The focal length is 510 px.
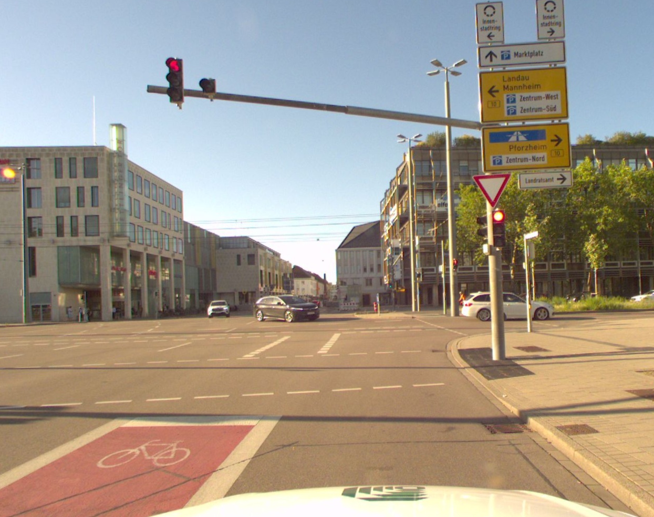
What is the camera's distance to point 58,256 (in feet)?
213

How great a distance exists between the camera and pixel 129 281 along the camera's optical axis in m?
70.2

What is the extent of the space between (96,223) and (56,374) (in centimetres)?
5916

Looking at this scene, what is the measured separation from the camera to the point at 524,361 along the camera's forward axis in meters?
10.2

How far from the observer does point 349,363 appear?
36.1 feet

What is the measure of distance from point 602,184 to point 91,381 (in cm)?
6222

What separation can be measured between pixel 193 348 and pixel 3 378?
19.7 feet

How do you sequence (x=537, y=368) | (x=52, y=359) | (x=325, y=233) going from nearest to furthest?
(x=537, y=368) < (x=52, y=359) < (x=325, y=233)

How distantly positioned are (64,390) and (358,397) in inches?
197

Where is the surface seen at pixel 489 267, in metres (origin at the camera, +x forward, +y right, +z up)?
(65.71, 21.75, -1.17)

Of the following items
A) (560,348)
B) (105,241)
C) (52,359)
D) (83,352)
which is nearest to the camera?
(560,348)

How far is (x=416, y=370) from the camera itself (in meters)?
9.87

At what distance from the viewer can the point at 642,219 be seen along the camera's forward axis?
188ft

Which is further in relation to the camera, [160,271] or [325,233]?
[160,271]

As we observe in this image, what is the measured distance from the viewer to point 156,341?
1985 cm

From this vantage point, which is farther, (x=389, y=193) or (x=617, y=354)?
(x=389, y=193)

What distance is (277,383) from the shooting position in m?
8.81

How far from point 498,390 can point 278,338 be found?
1239 centimetres

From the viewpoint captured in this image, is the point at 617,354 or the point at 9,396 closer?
the point at 9,396

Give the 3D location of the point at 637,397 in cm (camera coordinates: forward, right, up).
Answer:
(618, 407, -179)

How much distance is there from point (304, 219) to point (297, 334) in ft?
51.0

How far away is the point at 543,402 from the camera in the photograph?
6.36m

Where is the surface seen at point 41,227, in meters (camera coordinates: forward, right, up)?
(65.17, -33.70, 3.43)
